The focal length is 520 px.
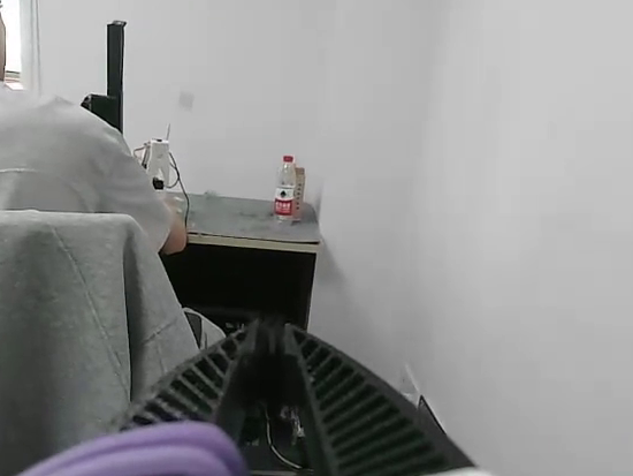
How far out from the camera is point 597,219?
66.9 centimetres

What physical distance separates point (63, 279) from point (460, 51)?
3.093 feet

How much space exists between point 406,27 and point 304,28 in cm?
33.1

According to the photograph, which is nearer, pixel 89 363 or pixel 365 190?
pixel 89 363

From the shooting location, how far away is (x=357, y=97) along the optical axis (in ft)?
4.783

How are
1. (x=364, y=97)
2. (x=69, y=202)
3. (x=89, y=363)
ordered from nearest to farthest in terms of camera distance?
(x=89, y=363) → (x=69, y=202) → (x=364, y=97)

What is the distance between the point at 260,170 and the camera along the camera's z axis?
5.482 ft

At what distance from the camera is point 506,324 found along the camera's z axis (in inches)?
34.42

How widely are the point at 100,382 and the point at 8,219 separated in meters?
0.170

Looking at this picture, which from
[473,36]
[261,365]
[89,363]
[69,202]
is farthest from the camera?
[473,36]

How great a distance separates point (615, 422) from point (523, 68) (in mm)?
544

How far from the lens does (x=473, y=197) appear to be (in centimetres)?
101.2

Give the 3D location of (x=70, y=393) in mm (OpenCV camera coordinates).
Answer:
(-234, 148, 492)

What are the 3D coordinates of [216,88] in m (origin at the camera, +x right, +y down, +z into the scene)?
(-0.309, -0.464, 1.614)

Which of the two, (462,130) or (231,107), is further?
(231,107)

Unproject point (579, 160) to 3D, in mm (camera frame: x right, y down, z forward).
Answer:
(354, -104, 708)

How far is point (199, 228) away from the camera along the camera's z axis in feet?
4.641

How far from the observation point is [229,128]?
5.386 ft

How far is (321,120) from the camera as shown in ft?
5.014

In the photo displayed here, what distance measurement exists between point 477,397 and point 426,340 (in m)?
0.277

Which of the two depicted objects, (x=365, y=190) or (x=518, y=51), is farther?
(x=365, y=190)

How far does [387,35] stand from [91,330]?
1181 mm

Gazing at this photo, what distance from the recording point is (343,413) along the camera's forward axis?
0.099 metres
